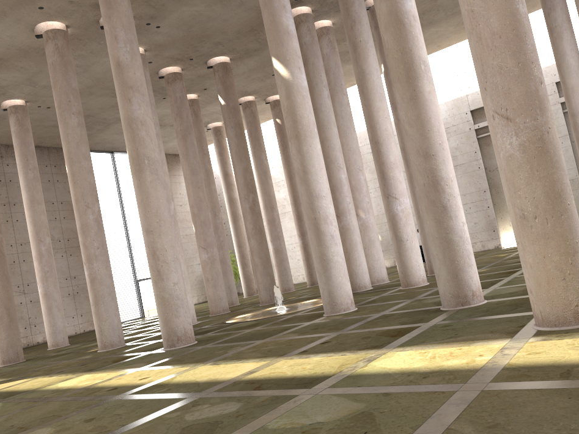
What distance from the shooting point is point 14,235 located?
2748 centimetres

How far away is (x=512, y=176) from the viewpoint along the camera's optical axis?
713 centimetres

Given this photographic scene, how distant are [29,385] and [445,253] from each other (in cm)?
944

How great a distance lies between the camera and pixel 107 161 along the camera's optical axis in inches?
1313

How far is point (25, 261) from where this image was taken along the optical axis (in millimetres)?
27663

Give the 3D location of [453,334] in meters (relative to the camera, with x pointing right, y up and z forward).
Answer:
(2.40, -1.72, 7.95)

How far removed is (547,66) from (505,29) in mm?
22185

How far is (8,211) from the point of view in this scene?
27.5m

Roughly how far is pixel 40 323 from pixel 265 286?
43.6 feet

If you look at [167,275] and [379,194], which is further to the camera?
[379,194]

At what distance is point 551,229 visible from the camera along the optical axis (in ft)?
22.5

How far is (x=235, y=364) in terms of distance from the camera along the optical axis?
30.2 ft

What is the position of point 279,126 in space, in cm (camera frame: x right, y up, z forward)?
(-53, 489, 2947)

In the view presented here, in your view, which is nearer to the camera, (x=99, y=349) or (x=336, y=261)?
(x=336, y=261)

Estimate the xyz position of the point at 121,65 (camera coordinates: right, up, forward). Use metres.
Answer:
(-4.29, 3.88, 13.83)

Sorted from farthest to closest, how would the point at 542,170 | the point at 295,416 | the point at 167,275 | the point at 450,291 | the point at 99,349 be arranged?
the point at 99,349 → the point at 167,275 → the point at 450,291 → the point at 542,170 → the point at 295,416

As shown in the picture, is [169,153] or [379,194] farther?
[169,153]

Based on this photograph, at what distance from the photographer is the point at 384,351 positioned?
25.2ft

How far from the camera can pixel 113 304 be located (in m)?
16.7

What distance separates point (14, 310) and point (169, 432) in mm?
15739

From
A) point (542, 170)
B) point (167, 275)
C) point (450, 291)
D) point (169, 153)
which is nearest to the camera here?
point (542, 170)

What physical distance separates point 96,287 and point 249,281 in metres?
15.5

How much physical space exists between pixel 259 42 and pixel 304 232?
1065 centimetres
